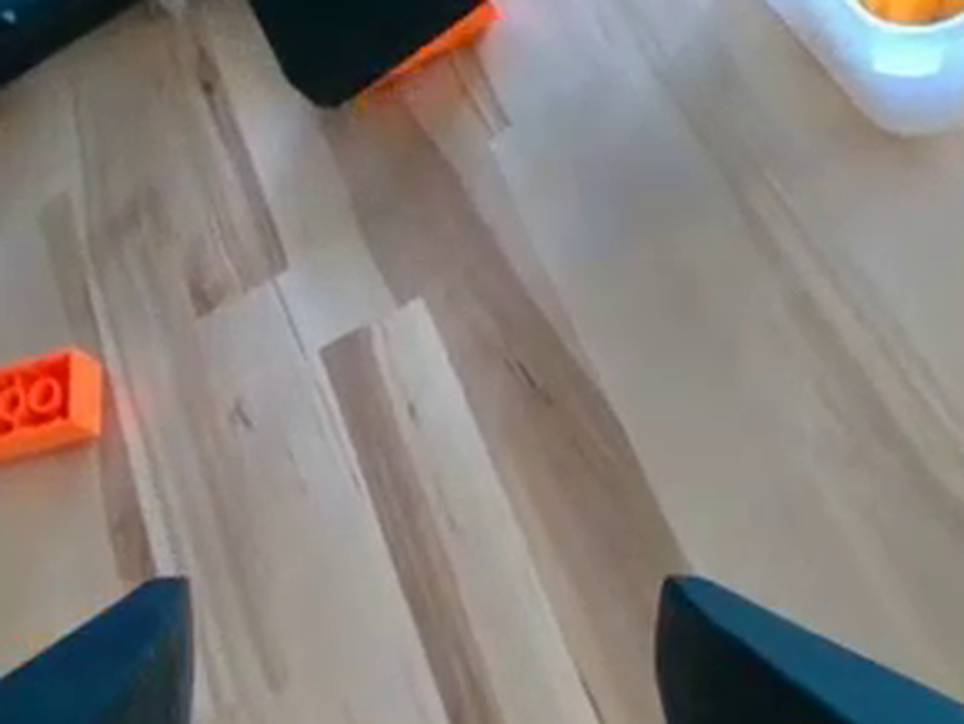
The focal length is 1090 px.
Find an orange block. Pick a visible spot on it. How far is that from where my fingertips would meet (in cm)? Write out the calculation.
Where the fingertips would meet: pixel (441, 621), depth ≈ 10.9 cm
Orange block: pixel (21, 412), depth ≈ 43.1 cm
Ahead = object depth − fingertip depth = 43.1 − 10.9 = 32.2 cm
Right of the fingertips ≈ -13.5 cm
Down from the fingertips ≈ -2.8 cm
Total distance = √(ahead² + right² + down²) = √(32.2² + (-13.5)² + (-2.8)²) = 35.0 cm
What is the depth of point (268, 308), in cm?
42.7
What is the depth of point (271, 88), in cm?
46.4
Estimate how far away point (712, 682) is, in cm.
9.3
